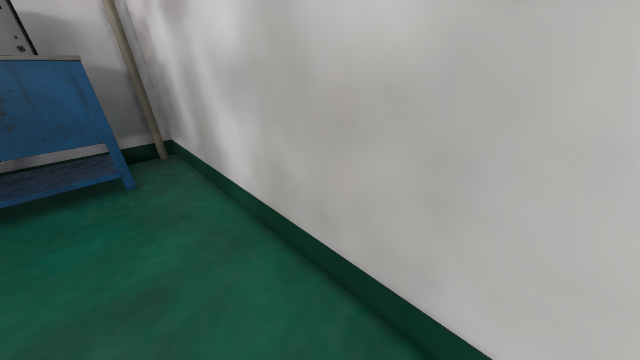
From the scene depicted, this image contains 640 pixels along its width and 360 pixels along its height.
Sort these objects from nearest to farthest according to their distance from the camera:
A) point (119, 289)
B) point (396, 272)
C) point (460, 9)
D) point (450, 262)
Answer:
1. point (460, 9)
2. point (450, 262)
3. point (396, 272)
4. point (119, 289)

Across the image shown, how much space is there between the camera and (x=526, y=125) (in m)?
0.287

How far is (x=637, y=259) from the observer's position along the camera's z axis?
10.14 inches

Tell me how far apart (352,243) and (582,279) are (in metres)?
0.416

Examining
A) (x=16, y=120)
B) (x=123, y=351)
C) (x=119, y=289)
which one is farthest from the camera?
(x=16, y=120)

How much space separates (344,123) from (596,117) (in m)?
0.359

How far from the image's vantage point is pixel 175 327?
628 millimetres

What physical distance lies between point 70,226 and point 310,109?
131.8 cm

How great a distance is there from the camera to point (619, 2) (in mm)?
212

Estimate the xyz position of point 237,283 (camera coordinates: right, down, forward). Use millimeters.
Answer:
(-277, 347, 752)

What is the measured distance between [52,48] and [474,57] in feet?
7.055

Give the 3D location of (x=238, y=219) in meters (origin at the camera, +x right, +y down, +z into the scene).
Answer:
(-0.390, 0.189, 1.073)

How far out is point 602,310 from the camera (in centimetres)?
29.4

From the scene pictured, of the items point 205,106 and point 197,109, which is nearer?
point 205,106

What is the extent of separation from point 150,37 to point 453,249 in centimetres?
185.0

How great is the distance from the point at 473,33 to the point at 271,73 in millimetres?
484

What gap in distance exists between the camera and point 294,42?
20.68 inches

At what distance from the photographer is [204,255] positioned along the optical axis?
87.0 cm

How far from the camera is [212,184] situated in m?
1.409

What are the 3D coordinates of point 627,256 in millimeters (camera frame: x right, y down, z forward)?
(360, 89, 262)

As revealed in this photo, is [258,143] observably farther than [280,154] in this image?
Yes

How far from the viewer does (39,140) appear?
3.495ft

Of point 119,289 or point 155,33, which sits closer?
point 119,289
